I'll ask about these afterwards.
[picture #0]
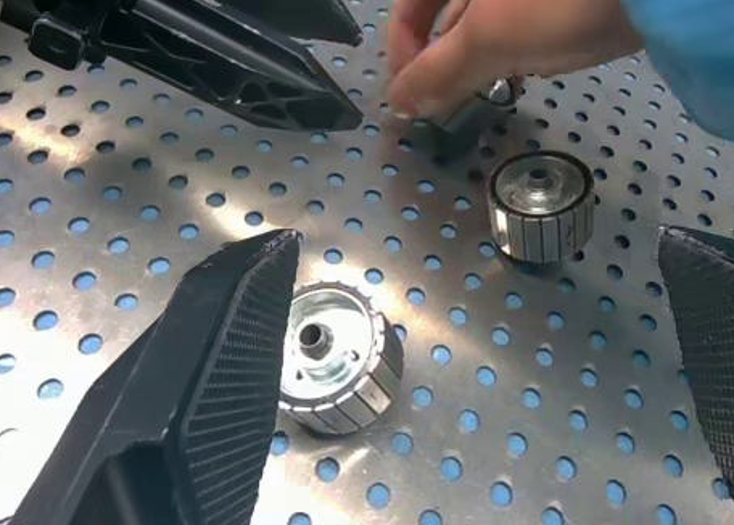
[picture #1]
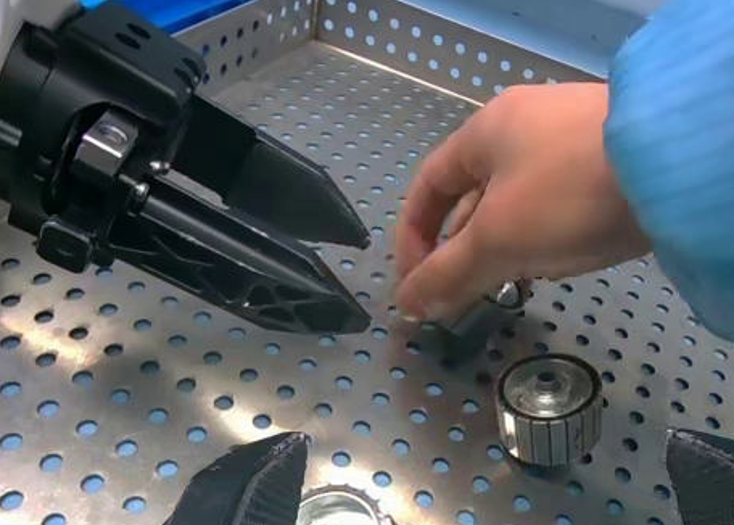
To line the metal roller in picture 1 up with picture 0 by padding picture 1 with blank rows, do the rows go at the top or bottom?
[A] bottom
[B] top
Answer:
[A] bottom
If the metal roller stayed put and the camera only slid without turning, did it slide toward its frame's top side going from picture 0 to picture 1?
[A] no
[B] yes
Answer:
[B] yes
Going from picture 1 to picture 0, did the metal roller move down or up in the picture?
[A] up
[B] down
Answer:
[A] up
